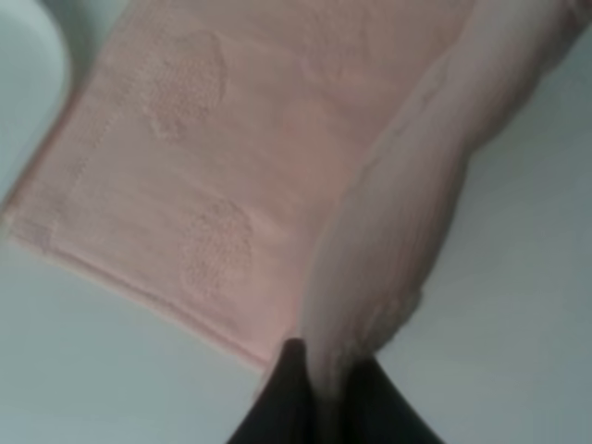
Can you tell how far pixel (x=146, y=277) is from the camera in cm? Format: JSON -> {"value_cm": 20.0}
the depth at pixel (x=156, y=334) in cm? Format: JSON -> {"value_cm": 20.3}
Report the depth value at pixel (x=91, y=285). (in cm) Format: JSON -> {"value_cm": 20.3}
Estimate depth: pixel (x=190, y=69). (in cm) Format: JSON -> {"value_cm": 20.4}
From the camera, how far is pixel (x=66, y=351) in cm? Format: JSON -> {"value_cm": 20.0}
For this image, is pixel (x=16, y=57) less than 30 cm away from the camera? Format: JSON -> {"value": true}
